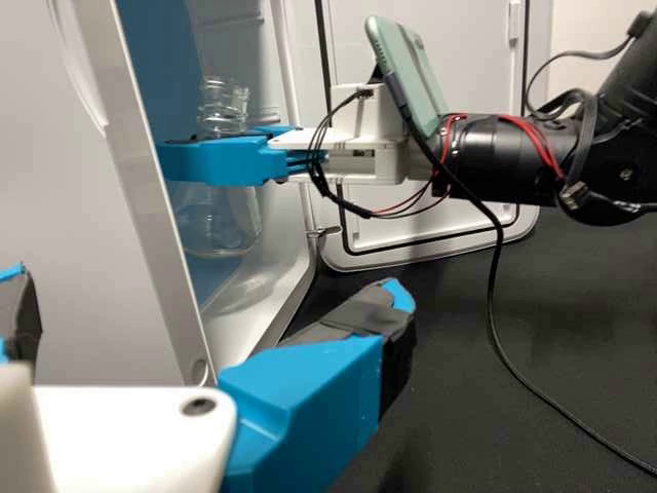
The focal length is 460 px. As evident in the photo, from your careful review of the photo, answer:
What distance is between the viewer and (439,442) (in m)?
0.29

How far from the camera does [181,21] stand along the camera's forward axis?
1.334 ft

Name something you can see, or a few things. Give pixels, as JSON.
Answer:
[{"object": "flask", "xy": [216, 204]}]

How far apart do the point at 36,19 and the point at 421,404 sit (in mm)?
305

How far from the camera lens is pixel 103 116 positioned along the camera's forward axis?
0.681 ft

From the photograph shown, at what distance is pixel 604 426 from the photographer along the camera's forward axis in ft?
0.94

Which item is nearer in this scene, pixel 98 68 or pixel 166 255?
pixel 98 68

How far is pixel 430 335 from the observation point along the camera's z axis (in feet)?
1.29

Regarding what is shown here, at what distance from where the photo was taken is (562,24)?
53.8cm

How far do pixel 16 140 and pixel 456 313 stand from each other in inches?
13.68

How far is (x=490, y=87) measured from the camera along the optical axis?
1.555ft

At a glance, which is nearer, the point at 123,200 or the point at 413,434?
the point at 123,200

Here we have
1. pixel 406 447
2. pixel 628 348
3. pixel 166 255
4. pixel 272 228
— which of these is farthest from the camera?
pixel 272 228

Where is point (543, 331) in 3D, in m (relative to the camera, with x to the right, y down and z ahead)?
(0.178, 0.068, 0.379)

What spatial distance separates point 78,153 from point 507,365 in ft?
1.02

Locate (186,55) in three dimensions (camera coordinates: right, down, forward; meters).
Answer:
(-0.125, -0.172, 0.415)

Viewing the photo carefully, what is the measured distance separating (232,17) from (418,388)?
13.72 inches

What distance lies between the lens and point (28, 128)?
21.1 cm
